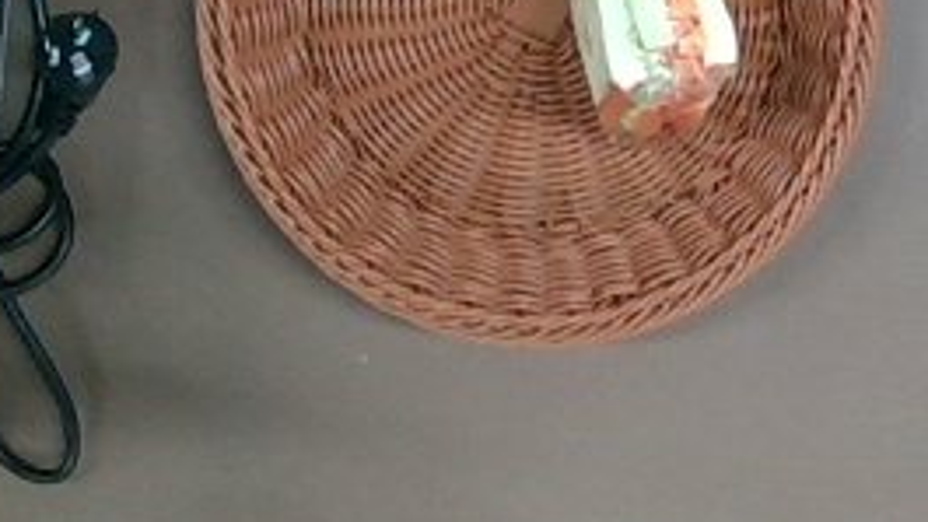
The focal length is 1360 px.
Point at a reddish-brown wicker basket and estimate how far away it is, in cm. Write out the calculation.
Position in the image: (397, 92)
Opposite edges: (197, 3), (877, 3)
Size in the image = 877 - 197 = 680 px
Physical size ≈ 28.9 cm
Depth = focal length · physical size / size in the image = 1360 · 28.9 / 680 = 57.8 cm
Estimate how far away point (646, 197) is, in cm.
62.9
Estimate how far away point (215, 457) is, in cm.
66.2
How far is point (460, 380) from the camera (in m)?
0.66
